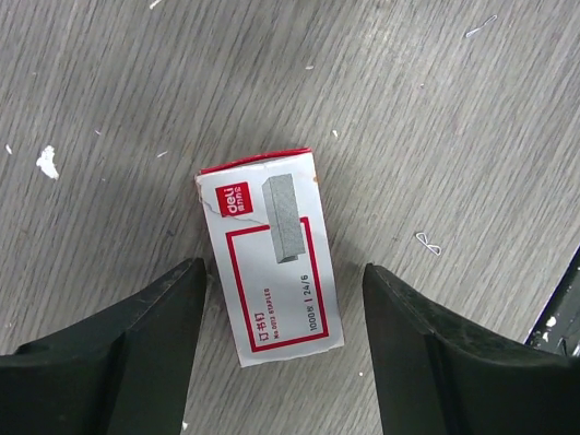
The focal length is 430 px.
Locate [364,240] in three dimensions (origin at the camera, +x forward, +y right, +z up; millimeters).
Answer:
(157, 27, -9)

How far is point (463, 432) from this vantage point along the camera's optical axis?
0.202 ft

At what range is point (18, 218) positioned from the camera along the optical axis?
143 millimetres

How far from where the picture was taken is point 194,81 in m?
0.140

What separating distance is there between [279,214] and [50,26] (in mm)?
93

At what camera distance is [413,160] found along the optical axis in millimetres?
153

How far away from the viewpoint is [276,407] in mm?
166

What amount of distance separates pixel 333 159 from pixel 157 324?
86mm

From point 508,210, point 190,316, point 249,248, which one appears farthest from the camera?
point 508,210

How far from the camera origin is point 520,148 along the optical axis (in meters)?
0.156

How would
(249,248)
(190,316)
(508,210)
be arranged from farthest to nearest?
1. (508,210)
2. (249,248)
3. (190,316)

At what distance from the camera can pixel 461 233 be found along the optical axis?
16.0 centimetres

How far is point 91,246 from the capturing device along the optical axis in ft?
0.483

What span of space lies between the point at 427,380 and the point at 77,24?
0.462 ft

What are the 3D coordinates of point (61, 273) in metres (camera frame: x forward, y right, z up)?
(0.148, -0.080, -0.020)

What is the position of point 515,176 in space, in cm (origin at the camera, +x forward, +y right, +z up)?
(15.8, 8.3, 1.5)

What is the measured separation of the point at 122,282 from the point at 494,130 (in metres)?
0.143

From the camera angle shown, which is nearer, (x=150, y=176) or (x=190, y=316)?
(x=190, y=316)

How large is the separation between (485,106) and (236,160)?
9.0 cm

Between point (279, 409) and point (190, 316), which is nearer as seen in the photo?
point (190, 316)

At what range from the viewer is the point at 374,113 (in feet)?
0.486

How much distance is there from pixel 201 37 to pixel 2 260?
0.101 m

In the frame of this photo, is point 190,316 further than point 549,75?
No
